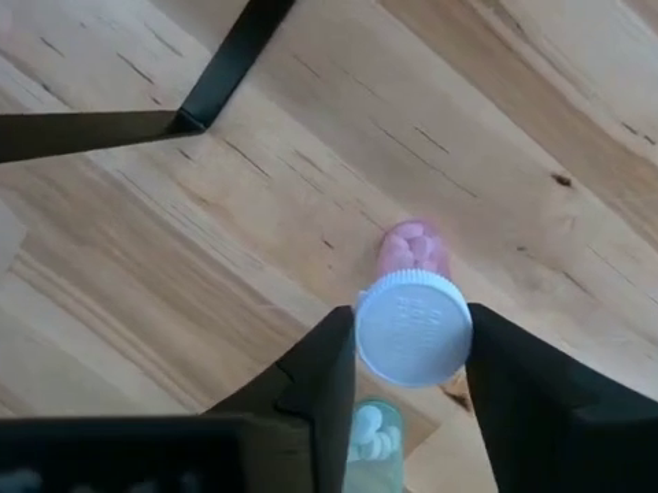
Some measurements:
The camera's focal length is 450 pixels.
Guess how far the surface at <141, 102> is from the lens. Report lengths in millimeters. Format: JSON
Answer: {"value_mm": 161}
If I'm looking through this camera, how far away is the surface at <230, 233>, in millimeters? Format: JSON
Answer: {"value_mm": 172}
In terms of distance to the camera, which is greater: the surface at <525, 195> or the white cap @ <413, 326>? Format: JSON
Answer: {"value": "surface at <525, 195>"}
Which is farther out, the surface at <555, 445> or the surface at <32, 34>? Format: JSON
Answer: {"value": "surface at <32, 34>"}
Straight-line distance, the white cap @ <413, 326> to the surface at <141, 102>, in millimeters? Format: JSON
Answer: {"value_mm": 125}
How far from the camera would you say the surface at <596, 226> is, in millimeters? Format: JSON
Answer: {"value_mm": 141}
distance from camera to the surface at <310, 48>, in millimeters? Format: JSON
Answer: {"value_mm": 144}
